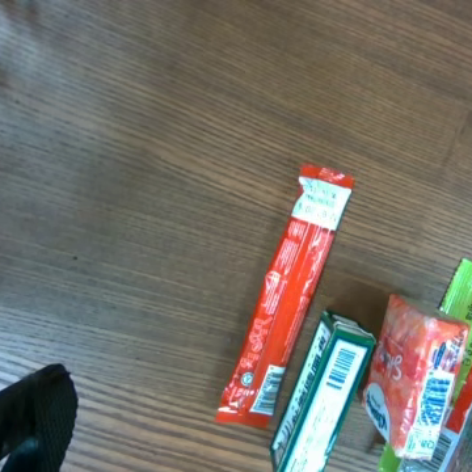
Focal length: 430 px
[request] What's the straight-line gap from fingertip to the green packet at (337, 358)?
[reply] 13.4 cm
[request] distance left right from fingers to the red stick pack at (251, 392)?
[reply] 2.0 cm to the left
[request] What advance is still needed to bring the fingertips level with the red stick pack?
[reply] 10.7 cm
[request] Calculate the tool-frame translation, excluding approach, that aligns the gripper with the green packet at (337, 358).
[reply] 2.7 cm to the right, then 8.3 cm down
